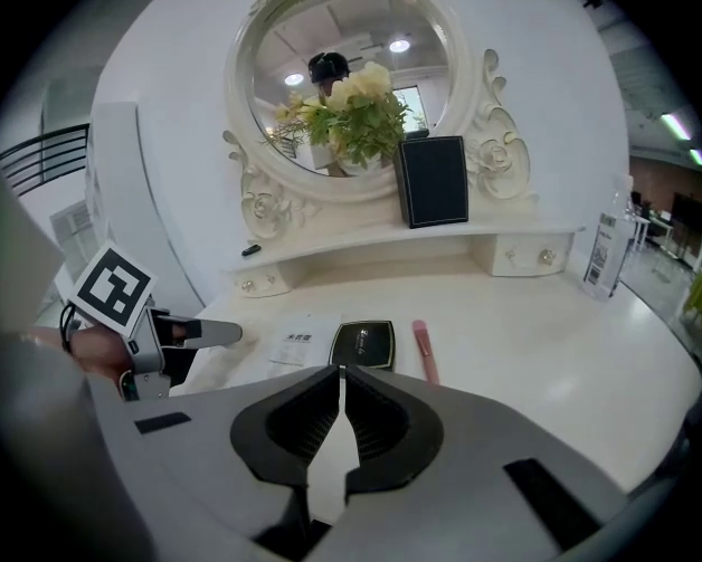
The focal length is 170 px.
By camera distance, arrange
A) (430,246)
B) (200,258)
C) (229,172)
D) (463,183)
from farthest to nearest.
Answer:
(200,258)
(229,172)
(430,246)
(463,183)

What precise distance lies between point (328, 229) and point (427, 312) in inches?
10.79

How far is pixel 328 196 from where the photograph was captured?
0.32 metres

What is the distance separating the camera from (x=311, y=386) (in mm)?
76

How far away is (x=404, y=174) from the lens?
7.79 inches

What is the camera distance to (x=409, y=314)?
0.21 meters

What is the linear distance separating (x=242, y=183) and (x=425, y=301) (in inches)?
19.09

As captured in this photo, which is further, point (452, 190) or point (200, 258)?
point (200, 258)

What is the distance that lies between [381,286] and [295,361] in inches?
7.10

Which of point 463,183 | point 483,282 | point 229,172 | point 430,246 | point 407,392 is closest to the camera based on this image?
point 407,392

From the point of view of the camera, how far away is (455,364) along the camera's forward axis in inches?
5.40

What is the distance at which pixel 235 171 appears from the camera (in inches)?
14.43

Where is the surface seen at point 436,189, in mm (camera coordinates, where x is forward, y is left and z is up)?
(197, -114, 122)

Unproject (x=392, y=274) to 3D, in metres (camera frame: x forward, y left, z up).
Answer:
(0.317, -0.080, 0.013)

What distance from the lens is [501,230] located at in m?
0.18

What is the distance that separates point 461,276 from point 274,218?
41.9 cm

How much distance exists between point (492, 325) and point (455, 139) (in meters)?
0.23

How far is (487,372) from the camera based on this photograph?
119mm

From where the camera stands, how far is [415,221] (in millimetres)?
224

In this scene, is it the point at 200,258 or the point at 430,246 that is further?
the point at 200,258

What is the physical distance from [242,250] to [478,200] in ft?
2.17

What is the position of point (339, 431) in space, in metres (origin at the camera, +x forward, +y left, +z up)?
(0.112, 0.009, -0.125)

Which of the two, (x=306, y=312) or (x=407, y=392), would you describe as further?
(x=306, y=312)
